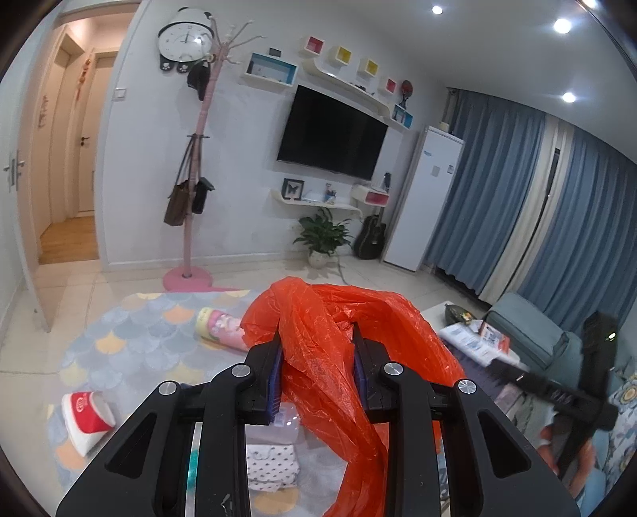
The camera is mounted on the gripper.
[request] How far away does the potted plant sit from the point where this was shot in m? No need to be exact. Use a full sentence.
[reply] Measured from the camera, the potted plant is 2.1 m away.
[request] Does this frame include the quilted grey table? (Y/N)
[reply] N
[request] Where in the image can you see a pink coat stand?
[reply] 188,240
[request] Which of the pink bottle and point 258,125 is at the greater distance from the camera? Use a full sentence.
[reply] Looking at the pink bottle and point 258,125, the one further back is point 258,125.
